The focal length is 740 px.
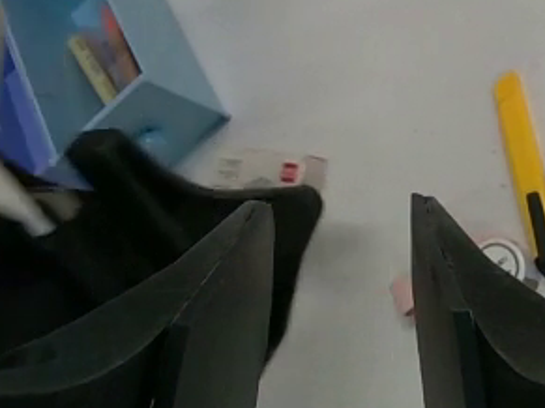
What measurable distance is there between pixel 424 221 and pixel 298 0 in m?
0.33

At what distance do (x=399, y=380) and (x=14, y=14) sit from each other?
329 millimetres

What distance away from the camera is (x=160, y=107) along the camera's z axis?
1.360 feet

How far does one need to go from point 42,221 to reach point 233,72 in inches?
9.99

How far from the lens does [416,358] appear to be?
35.8cm

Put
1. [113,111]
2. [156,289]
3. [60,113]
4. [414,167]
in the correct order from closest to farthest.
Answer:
[156,289] → [414,167] → [113,111] → [60,113]

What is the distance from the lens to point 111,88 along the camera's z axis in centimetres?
48.0

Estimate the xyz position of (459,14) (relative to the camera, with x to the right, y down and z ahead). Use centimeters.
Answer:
(9.9, -10.0, 37.5)

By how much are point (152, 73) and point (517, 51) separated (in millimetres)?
192

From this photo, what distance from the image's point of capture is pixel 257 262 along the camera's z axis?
0.13 metres

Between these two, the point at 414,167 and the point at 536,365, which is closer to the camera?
the point at 536,365

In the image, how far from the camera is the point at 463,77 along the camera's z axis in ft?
1.21

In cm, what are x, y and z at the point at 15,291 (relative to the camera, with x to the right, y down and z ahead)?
(-7.5, 2.5, 23.4)

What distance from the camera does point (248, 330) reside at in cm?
11.9

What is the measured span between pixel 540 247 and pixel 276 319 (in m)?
0.13

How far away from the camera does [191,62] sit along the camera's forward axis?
0.46 meters

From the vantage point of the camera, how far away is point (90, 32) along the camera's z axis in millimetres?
520

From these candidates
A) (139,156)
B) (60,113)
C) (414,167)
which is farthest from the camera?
(60,113)

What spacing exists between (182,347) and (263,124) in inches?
14.10

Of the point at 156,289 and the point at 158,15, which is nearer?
the point at 156,289

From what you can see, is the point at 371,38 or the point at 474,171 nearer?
the point at 474,171

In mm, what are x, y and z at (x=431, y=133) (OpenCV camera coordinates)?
(82, -36, 373)

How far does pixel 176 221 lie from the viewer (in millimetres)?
237
